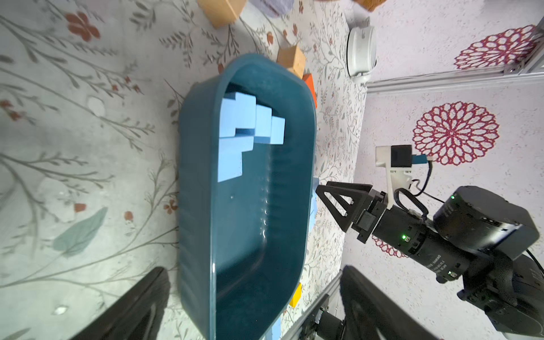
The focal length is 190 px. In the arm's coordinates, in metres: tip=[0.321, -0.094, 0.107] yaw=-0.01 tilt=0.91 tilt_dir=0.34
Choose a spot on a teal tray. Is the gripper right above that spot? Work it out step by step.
Teal tray: at (242, 217)
Going straight down, the gripper lands at: (162, 216)
Gap right in the image ≈ 0.087 m
Gap up in the image ≈ -0.029 m
Image right, in the arm's axes = (cos(yaw), sin(yaw)) = (cos(-0.01), sin(-0.01)) = (1.000, -0.010)
Image up, in the arm's axes = (-sin(yaw), cos(yaw)) = (0.010, 1.000)
Move = gap right · image right + gap up · image up = 0.087 · (1.000, -0.010) + (-0.029) · (0.010, 1.000) = (0.087, -0.030) m
Goal = tip + move = (0.321, -0.094) + (0.087, -0.030) = (0.408, -0.124) m
Length of the move = √(0.087² + (-0.030)²) = 0.092 m
Lined up (within 0.02 m)? 0.092 ≥ 0.02, so no
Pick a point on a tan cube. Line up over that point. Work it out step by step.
Tan cube: at (291, 59)
Going straight down, the gripper lands at: (162, 216)
Gap right in the image ≈ 0.172 m
Gap up in the image ≈ 0.152 m
Image right, in the arm's axes = (cos(yaw), sin(yaw)) = (cos(-0.01), sin(-0.01)) = (1.000, -0.010)
Image up, in the arm's axes = (-sin(yaw), cos(yaw)) = (0.010, 1.000)
Move = gap right · image right + gap up · image up = 0.172 · (1.000, -0.010) + 0.152 · (0.010, 1.000) = (0.174, 0.150) m
Goal = tip + move = (0.321, -0.094) + (0.174, 0.150) = (0.495, 0.056) m
Length of the move = √(0.174² + 0.150²) = 0.230 m
Lined up already (within 0.02 m)? 0.230 ≥ 0.02, so no
